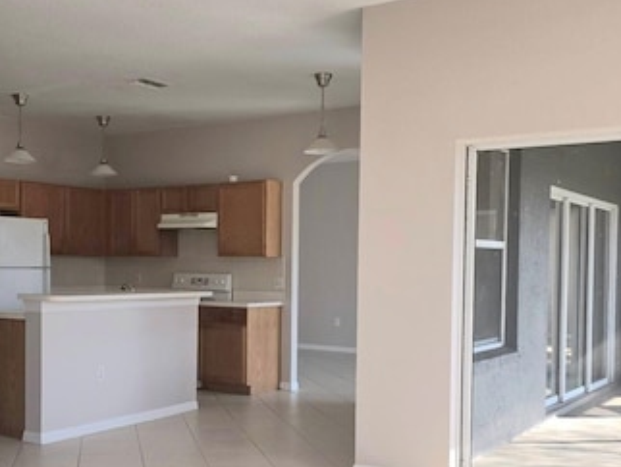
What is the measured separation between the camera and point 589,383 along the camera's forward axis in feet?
14.1

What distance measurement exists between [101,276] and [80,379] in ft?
12.1

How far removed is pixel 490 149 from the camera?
4418 mm

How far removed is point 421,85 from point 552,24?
72 centimetres

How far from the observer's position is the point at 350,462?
488 centimetres

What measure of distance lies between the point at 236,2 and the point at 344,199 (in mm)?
6591

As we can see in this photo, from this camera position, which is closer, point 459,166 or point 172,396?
point 459,166

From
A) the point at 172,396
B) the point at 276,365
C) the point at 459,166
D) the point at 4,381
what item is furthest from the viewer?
the point at 276,365

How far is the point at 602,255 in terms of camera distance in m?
4.26

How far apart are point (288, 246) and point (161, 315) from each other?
6.55ft

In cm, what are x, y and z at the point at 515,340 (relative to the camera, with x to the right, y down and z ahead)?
(118, 63, 456)

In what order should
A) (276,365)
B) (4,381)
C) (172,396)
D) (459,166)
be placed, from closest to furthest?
(459,166), (4,381), (172,396), (276,365)

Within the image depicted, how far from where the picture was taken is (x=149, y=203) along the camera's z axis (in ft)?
27.5

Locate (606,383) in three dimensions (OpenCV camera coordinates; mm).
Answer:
(1546, 803, 4206)

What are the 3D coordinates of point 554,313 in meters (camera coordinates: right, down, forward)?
(1.35, 0.46, 4.45)

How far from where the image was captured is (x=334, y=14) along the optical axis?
15.4 ft

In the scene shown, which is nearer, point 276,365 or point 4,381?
point 4,381

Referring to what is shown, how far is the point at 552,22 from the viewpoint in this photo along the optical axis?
416cm

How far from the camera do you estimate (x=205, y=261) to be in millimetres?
8391

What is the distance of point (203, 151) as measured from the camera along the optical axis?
8.36 m

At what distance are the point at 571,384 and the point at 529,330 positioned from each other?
0.37 m

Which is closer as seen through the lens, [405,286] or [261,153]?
[405,286]

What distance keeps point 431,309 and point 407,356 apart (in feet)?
1.01
